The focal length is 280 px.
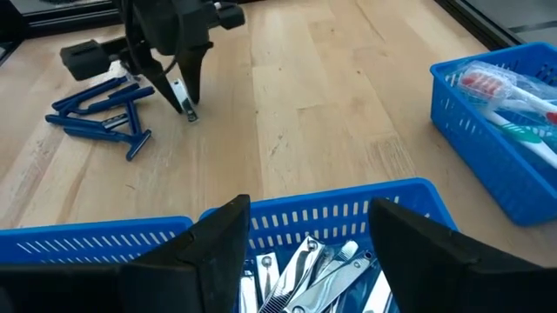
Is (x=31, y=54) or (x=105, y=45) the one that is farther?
(x=31, y=54)

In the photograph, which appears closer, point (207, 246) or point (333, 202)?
point (207, 246)

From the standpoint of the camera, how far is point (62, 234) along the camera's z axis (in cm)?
19.4

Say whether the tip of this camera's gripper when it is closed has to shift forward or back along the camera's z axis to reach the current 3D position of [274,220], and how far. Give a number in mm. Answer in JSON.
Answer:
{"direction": "forward", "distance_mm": 86}

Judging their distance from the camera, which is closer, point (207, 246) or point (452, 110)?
point (207, 246)

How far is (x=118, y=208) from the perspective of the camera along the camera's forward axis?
26.4 cm

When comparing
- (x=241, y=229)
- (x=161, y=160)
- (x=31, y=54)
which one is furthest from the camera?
(x=31, y=54)

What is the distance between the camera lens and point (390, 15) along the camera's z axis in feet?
1.418

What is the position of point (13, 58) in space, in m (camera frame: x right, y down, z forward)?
(-0.454, -0.169, 0.475)

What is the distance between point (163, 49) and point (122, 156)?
12.5cm

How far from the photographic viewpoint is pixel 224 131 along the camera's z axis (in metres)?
0.313

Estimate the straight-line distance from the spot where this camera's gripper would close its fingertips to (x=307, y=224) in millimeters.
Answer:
97

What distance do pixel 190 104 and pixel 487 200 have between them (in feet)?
1.056

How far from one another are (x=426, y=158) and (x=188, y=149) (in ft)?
0.783

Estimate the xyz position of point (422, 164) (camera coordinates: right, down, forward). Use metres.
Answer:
(0.132, 0.006, 0.260)

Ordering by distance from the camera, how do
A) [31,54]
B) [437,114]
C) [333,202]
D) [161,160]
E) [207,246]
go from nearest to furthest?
1. [207,246]
2. [333,202]
3. [437,114]
4. [161,160]
5. [31,54]

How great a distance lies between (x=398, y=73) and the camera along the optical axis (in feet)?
1.129

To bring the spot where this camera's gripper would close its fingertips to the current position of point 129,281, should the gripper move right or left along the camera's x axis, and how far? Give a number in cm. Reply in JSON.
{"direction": "left", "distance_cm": 3.0}

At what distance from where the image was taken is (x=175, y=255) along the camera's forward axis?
61 mm

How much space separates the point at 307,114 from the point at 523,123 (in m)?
0.188

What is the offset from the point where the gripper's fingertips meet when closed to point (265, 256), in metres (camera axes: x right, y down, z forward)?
(-0.022, 0.053, 0.095)

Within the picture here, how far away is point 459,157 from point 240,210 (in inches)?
9.72

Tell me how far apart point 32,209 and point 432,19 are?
550 millimetres

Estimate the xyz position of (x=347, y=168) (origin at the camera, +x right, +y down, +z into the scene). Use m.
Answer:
(0.064, 0.010, 0.266)

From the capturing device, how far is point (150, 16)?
251 mm

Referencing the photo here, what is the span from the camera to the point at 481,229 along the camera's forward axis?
21.7 centimetres

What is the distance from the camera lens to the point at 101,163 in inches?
11.88
